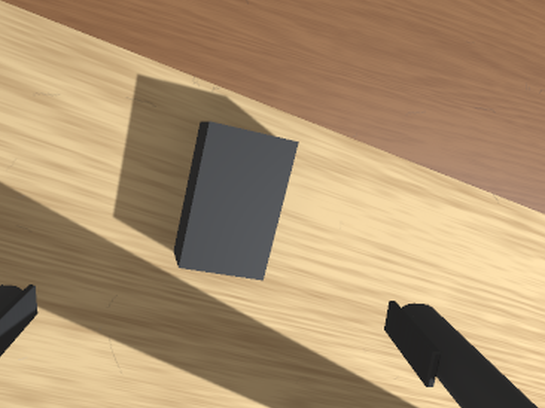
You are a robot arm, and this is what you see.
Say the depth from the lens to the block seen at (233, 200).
around 21.0 centimetres
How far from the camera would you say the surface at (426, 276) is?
around 29.1 centimetres
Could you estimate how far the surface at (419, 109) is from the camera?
around 26.6 centimetres
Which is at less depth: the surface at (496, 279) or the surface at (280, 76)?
the surface at (280, 76)
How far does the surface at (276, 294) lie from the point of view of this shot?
around 25.9 centimetres
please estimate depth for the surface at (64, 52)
around 19.8 centimetres
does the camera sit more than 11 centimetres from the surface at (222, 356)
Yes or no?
yes
